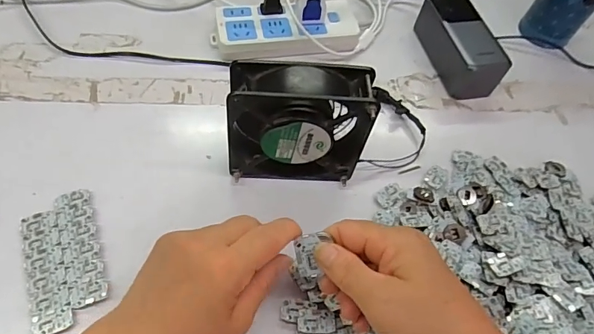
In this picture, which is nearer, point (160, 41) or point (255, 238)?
point (255, 238)

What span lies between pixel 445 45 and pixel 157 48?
33.9cm

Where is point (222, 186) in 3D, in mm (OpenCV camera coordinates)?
(-74, 19, 406)

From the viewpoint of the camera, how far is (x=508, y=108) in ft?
1.645

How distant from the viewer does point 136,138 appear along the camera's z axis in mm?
424

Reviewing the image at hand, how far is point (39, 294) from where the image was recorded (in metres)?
0.327

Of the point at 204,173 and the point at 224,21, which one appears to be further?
the point at 224,21

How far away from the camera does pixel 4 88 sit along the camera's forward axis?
17.43 inches

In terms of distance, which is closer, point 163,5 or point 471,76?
point 471,76

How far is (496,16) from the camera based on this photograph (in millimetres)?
608

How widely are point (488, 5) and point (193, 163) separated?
0.480m

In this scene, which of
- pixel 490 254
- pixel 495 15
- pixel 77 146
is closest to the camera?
pixel 490 254

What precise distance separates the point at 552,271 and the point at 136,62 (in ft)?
1.538

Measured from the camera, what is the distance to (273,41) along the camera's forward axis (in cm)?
48.7

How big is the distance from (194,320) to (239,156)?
191 millimetres

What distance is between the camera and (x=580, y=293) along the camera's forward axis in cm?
36.0

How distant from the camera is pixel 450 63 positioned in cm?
49.2

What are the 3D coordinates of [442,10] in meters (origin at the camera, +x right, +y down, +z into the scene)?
(0.167, -0.182, 0.502)

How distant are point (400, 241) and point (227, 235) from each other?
106mm

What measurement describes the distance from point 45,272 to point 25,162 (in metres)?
0.120

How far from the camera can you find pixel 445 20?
49.6 centimetres

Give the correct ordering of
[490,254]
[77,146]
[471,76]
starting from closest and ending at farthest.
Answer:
[490,254], [77,146], [471,76]

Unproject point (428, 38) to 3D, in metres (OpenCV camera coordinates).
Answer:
(0.160, -0.157, 0.527)
